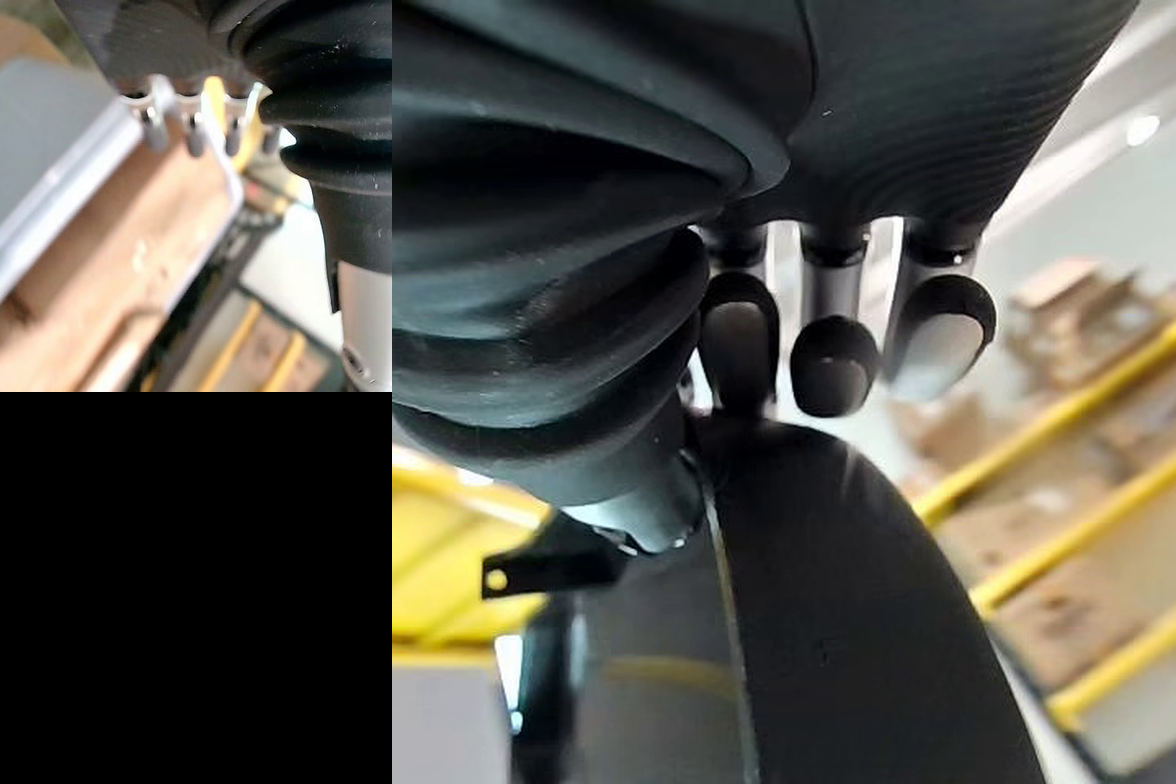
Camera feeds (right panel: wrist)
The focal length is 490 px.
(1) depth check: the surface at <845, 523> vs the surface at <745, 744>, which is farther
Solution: the surface at <845, 523>
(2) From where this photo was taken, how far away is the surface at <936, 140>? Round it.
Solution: 7 cm
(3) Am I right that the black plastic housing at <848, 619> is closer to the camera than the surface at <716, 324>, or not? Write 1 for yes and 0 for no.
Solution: 1
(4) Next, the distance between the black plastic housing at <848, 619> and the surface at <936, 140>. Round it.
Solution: 7 cm
